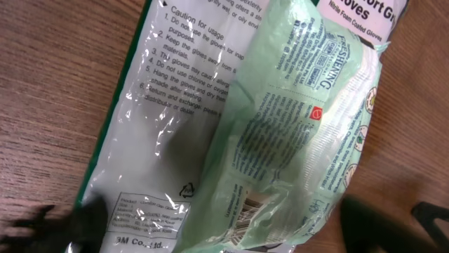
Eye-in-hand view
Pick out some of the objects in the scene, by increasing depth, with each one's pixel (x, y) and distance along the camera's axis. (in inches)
green wet wipes pack: [287, 139]; 3.6 in
plastic glove package: [374, 21]; 4.9 in

